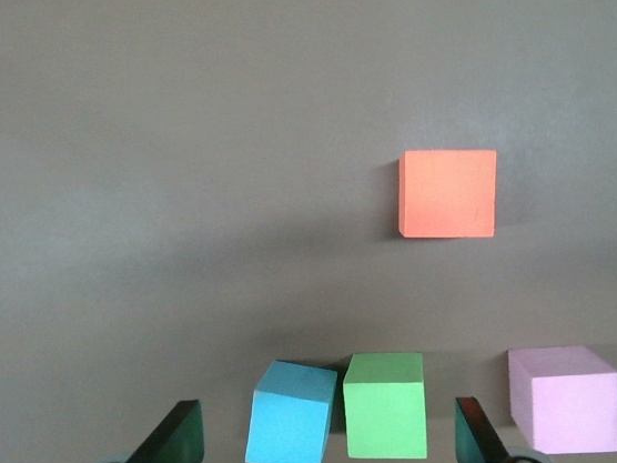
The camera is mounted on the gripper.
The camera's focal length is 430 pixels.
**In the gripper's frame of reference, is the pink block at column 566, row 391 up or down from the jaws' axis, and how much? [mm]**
down: 59 millimetres

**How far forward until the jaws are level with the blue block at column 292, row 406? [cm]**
roughly 14.9 centimetres

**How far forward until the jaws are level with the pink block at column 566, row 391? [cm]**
roughly 13.5 centimetres

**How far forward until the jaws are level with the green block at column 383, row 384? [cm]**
roughly 14.3 centimetres

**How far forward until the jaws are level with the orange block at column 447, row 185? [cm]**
roughly 14.1 centimetres

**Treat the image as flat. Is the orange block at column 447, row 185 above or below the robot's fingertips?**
above

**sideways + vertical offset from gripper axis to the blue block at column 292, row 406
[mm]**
left: 37 millimetres, down: 76 millimetres

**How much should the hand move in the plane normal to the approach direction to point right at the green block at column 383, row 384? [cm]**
right: 3.1 centimetres, down: 5.7 centimetres

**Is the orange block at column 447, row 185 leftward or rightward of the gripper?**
right

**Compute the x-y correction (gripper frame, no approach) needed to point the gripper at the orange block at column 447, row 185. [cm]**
right: 7.4 centimetres, up: 8.7 centimetres

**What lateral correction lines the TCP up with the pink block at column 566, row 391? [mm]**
right: 162 millimetres

